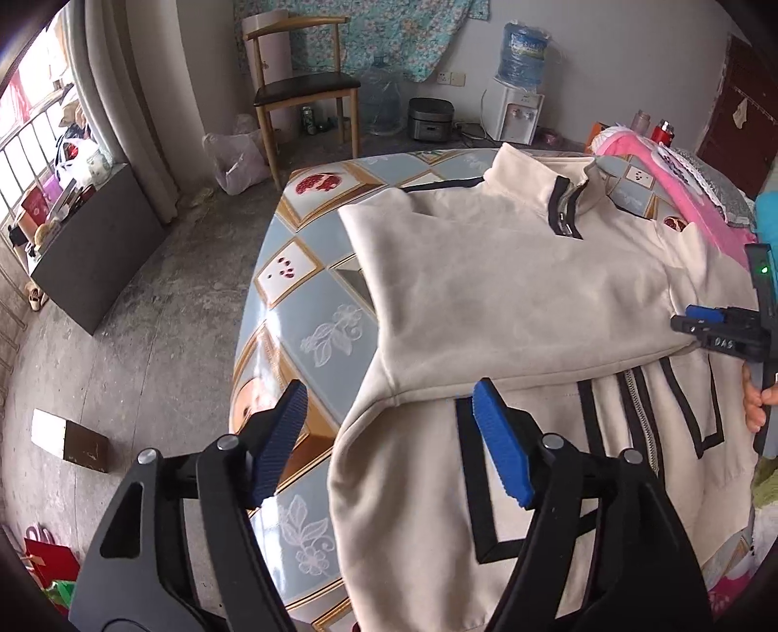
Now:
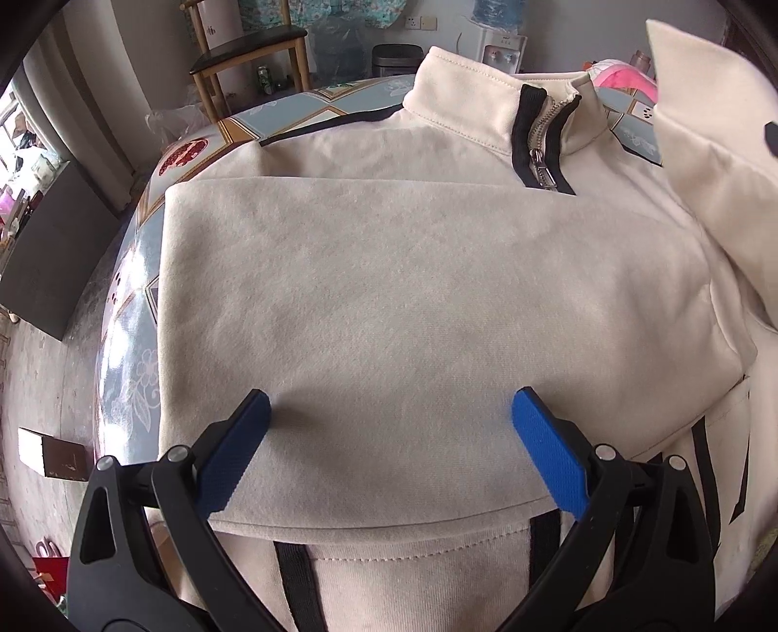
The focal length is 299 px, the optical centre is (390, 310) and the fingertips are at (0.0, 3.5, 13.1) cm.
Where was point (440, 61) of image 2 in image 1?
[509, 153]
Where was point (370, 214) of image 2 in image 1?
[483, 242]
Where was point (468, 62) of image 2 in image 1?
[526, 156]
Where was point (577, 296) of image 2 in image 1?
[585, 288]
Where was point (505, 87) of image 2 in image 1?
[547, 175]
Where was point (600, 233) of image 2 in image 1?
[597, 259]
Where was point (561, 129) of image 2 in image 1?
[576, 200]
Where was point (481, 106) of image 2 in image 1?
[532, 185]
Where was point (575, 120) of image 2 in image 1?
[585, 193]
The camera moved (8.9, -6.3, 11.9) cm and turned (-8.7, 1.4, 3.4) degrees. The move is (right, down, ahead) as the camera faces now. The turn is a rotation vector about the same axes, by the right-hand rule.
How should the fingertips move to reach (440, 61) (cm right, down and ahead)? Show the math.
In image 1: (509, 153)
Lens distortion: too large to triangulate
Depth ≈ 15.7 cm
Right of the camera ≈ 3.6 cm
Down from the camera ≈ -17.9 cm
Offset = (right, down, depth) - fingertips = (3.6, -17.9, 15.7) - (0.0, 3.5, 13.1) = (3.6, -21.4, 2.6) cm
If I closed now, would that point be between the fingertips? no
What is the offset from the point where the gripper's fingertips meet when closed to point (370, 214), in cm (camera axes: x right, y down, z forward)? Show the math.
In image 1: (483, 242)
Lens distortion: too large to triangulate
Depth ≈ 14.8 cm
Right of the camera ≈ -1.1 cm
Down from the camera ≈ -4.9 cm
Offset = (right, down, depth) - fingertips = (-1.1, -4.9, 14.8) - (0.0, 3.5, 13.1) = (-1.1, -8.4, 1.7) cm
If I closed now, would that point be between the fingertips? no
